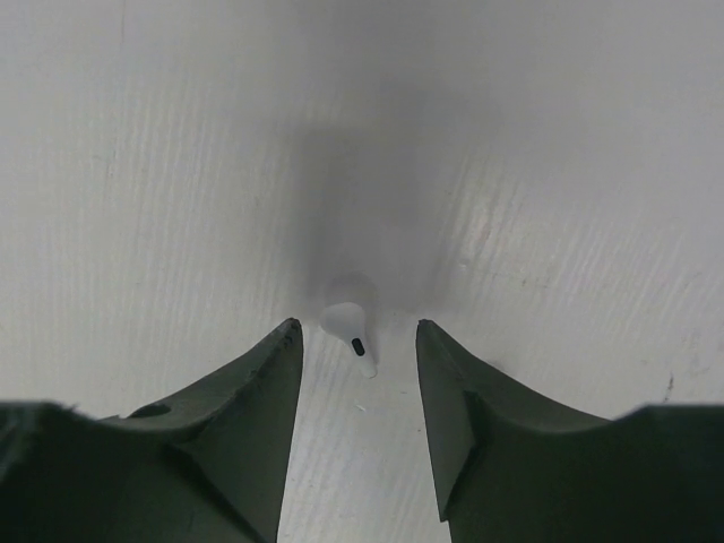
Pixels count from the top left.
What is the distance between the camera and the point at [217, 405]? (in centimetres)
Answer:
About 7.5 centimeters
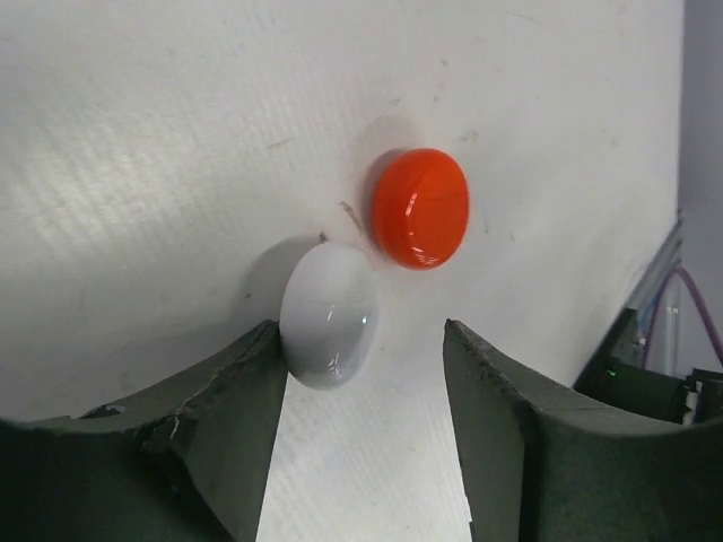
What is the distance between the camera and the point at [226, 468]? (in centimetres)
Answer:
About 8.9 centimeters
